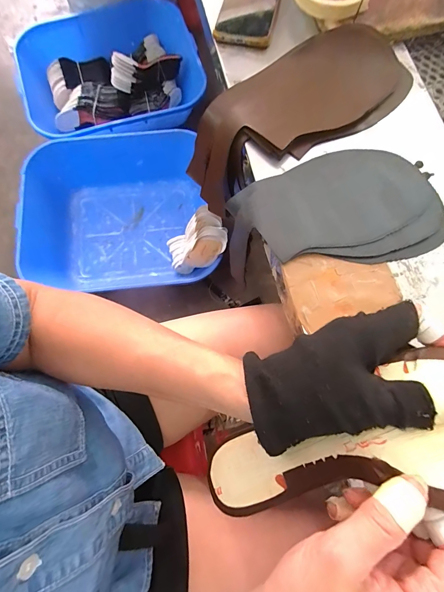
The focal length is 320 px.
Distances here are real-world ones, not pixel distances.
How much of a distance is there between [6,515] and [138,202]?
1090 millimetres

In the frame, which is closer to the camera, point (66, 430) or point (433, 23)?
point (66, 430)

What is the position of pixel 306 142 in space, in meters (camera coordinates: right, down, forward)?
(0.097, -0.175, 0.367)

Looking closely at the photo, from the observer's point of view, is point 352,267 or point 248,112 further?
point 248,112

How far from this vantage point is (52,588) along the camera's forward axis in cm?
17.4

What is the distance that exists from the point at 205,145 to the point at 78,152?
33.15 inches

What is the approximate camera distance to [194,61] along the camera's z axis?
3.740 ft

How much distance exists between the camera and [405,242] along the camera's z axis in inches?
13.11

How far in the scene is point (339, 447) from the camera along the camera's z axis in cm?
19.7

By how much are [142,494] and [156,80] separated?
130.4 cm

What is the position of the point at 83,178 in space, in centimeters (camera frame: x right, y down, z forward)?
(-48.9, -41.3, 112.8)

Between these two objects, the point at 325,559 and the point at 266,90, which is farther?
the point at 266,90

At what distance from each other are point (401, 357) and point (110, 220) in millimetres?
1113

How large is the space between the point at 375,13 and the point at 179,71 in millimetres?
965

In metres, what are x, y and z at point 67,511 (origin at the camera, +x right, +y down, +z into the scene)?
(-0.095, 0.133, 0.196)

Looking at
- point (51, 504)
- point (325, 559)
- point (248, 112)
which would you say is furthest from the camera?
point (248, 112)

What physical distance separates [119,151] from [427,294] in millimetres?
1057

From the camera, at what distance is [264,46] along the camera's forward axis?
1.355ft

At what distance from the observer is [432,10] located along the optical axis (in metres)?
0.400

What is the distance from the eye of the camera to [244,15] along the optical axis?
0.489 meters

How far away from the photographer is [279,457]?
8.92 inches

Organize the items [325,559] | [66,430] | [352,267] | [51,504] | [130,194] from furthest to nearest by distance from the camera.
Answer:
1. [130,194]
2. [352,267]
3. [66,430]
4. [51,504]
5. [325,559]

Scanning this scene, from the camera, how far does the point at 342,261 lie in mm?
331
